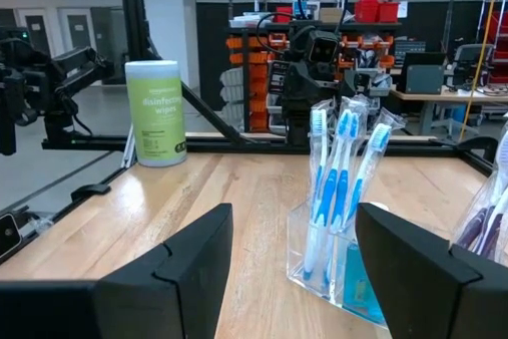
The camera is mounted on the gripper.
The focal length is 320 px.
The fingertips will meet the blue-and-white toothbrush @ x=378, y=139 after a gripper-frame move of 4 in to the right, 2 in down and 9 in forward.
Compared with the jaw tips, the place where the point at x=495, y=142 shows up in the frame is higher.
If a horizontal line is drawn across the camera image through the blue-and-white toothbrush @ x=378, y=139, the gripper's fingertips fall below it.
